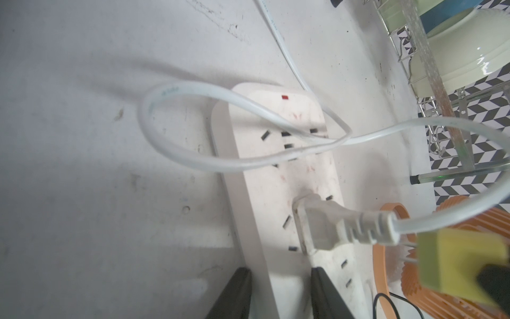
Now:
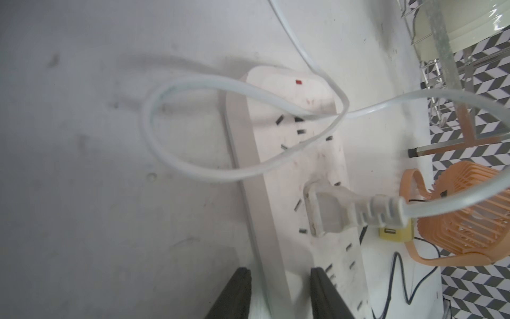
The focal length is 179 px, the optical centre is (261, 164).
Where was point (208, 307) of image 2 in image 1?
on the gripper
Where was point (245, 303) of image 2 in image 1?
on the gripper
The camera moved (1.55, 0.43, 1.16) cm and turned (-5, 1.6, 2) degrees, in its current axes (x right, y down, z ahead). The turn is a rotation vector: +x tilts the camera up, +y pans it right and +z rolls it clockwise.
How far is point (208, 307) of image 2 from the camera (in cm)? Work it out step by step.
In image 1: it moves with the camera, so can't triangulate
Estimated depth: about 9.2 cm
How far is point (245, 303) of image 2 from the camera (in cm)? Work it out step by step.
In image 1: it moves with the camera, so can't triangulate
Estimated depth: about 8.3 cm
